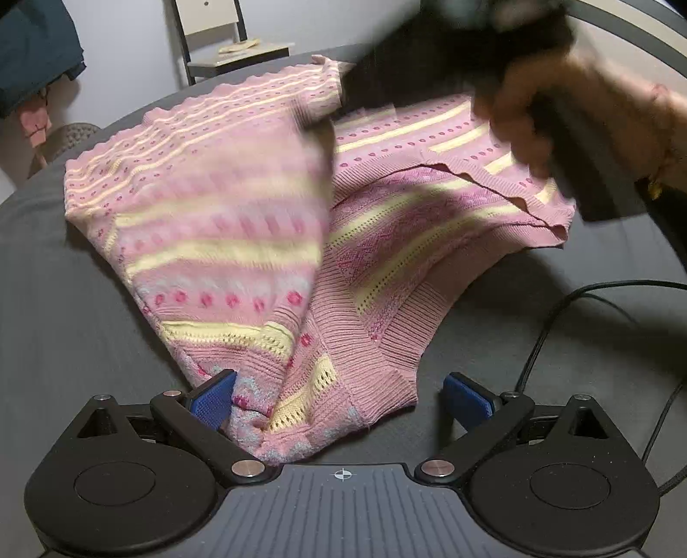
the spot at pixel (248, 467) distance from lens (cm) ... 6
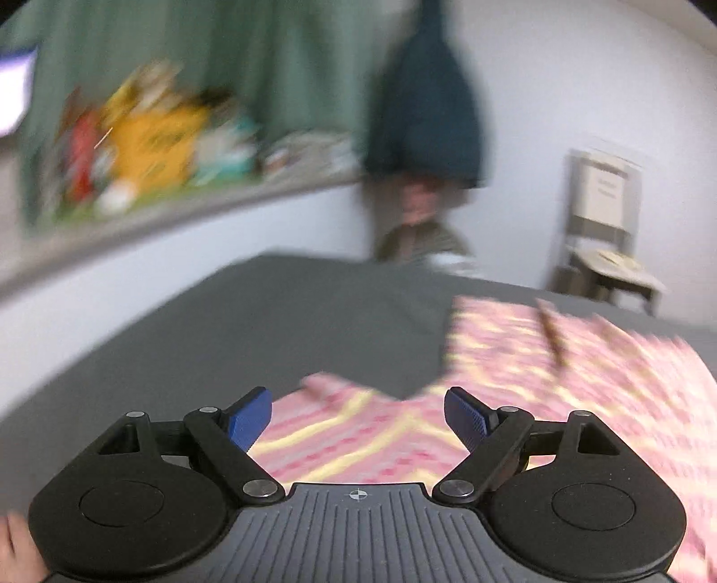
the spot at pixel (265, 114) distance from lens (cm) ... 116
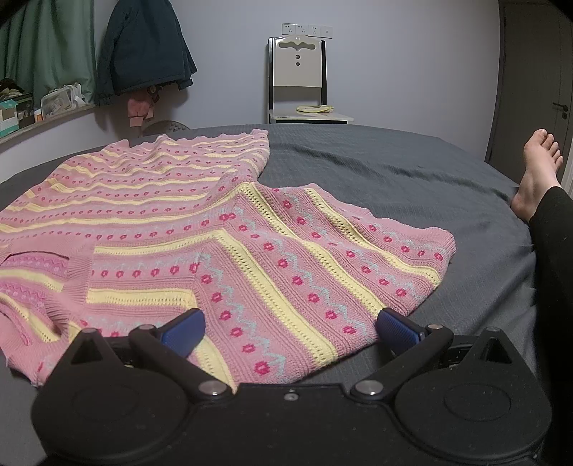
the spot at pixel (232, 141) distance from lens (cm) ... 45
